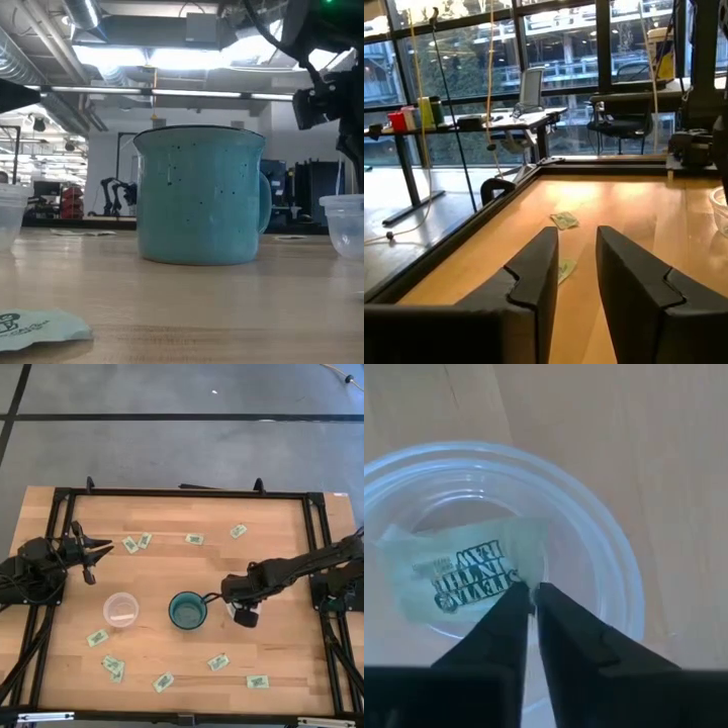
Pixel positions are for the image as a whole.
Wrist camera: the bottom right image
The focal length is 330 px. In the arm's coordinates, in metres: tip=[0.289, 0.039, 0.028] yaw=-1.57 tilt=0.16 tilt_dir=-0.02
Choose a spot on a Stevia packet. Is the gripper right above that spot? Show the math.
Stevia packet: pixel (463, 573)
Where the gripper would land: (522, 570)
Error right in the image ≈ -0.025 m
Error up in the image ≈ 0.002 m
Image right, in the arm's axes = (cos(yaw), sin(yaw)) = (cos(-1.57), sin(-1.57)) = (0.001, -1.000)
Image up, in the arm's axes = (-sin(yaw), cos(yaw)) = (1.000, 0.001)
Move = error right * image right + error up * image up = -0.025 * (0.001, -1.000) + 0.002 * (1.000, 0.001) = (0.002, 0.025) m
Target = tip + move = (0.289, 0.039) + (0.002, 0.025) = (0.291, 0.064) m
Distance to move = sqrt(0.002^2 + 0.025^2) = 0.025 m
Lined up (within 0.02 m)? 0.025 >= 0.02, so no
